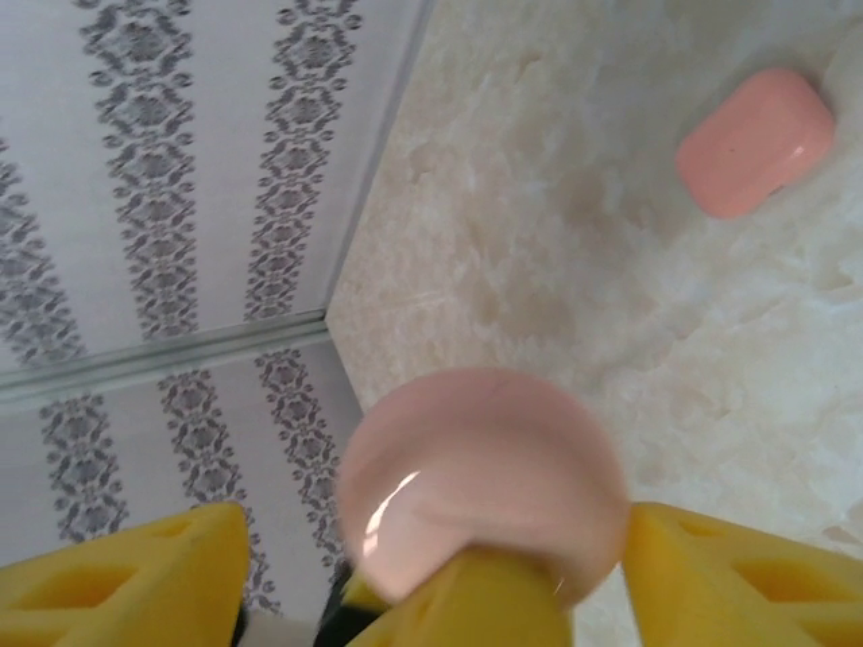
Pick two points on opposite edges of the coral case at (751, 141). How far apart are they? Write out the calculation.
True size ≈ 4.4 cm
Edges: (720, 106), (789, 184)
Apparent size = √((789 − 720)² + (184 − 106)²) = 104 px
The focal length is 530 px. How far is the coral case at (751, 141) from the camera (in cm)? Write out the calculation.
Distance = focal length × true size / apparent size = 530 × 4.4 / 104 = 22.4 cm
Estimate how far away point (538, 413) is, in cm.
8.7
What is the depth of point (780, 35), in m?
0.22
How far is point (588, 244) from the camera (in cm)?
32.8
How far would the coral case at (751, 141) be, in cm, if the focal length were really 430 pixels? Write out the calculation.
Distance = focal length × true size / apparent size = 430 × 4.4 / 104 = 18.2 cm
